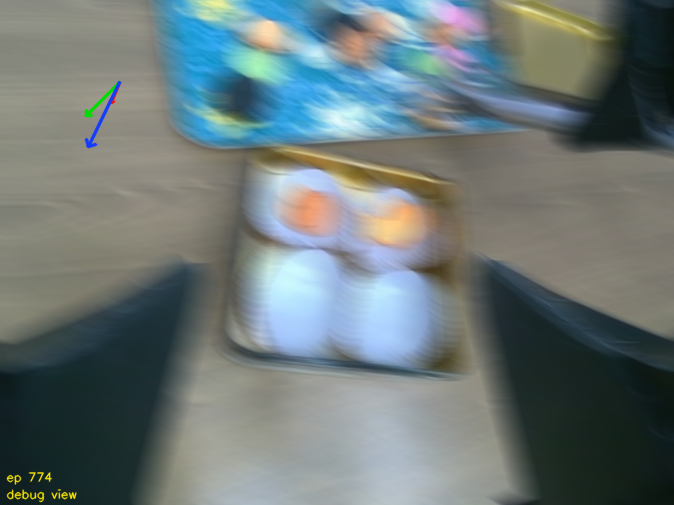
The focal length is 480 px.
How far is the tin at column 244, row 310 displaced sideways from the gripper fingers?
Left: 2.8 inches.
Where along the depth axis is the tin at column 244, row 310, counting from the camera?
14.1 inches.
